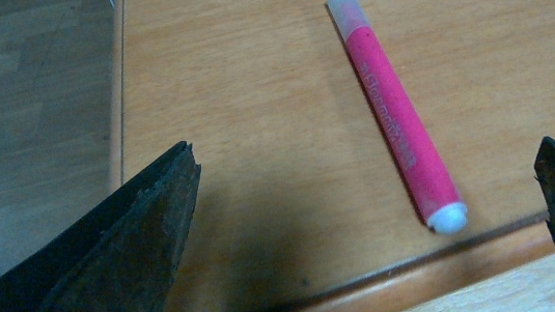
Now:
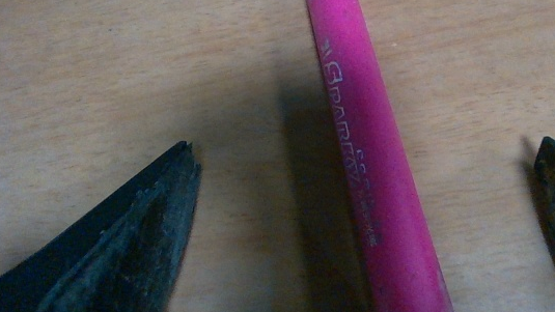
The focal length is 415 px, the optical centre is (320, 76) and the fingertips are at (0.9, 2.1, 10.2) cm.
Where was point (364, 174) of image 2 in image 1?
[400, 130]
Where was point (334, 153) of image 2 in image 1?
[376, 129]
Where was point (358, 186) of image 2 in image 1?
[397, 138]
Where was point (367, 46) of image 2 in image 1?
[389, 66]
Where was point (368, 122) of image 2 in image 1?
[399, 104]
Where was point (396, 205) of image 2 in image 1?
[422, 144]
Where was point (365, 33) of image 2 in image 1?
[386, 59]
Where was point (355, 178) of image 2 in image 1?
[394, 134]
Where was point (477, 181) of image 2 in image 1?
[465, 137]
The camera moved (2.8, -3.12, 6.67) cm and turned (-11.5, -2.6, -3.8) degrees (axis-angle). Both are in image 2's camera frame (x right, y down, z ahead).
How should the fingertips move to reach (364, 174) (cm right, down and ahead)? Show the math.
Same point in image 1: (400, 130)
Lens distortion: small
Without the rotation = (400, 130) rotated by (11.5, 2.6, 3.8) degrees = (418, 52)
Disparity in y = 52 - 174 = -122 px
Pixels from centre = 52 - 76 = -24 px
Depth = (focal length * move down - pixels from centre * move ahead) / disparity = (415 * (-3.12) - (-24) * 6.67) / (-122) = (-1294.8 - (-160.08)) / (-122) = -1134.72 / (-122) = 9.3 cm
Right of the camera = (x - centre x) * depth / focal length = (364 - 320) * 9.3 / 415 = 1.0 cm
Down from the camera = (y - centre y) * depth / focal length = (174 - 76) * 9.3 / 415 = 2.2 cm
From the fingertips = (right, down, depth) - fingertips = (1.0, 2.2, 9.3) - (0.9, 2.1, 10.2) = (0.1, 0.1, -0.9) cm
If I closed now, would that point be between the fingertips? yes
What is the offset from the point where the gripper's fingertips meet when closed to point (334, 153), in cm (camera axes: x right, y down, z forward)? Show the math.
Same point in image 1: (376, 129)
Lens distortion: small
Without the rotation = (376, 129) rotated by (11.5, 2.6, 3.8) degrees = (394, 50)
Disparity in y = 50 - 153 = -103 px
Pixels from centre = 50 - 76 = -26 px
Depth = (focal length * move down - pixels from centre * move ahead) / disparity = (415 * (-3.12) - (-26) * 6.67) / (-103) = (-1294.8 - (-173.42)) / (-103) = -1121.38 / (-103) = 10.9 cm
Right of the camera = (x - centre x) * depth / focal length = (334 - 320) * 10.9 / 415 = 0.4 cm
Down from the camera = (y - centre y) * depth / focal length = (153 - 76) * 10.9 / 415 = 2.0 cm
From the fingertips = (right, down, depth) - fingertips = (0.4, 2.0, 10.9) - (0.9, 2.1, 10.2) = (-0.5, -0.1, 0.7) cm
If I closed now, would that point be between the fingertips? maybe
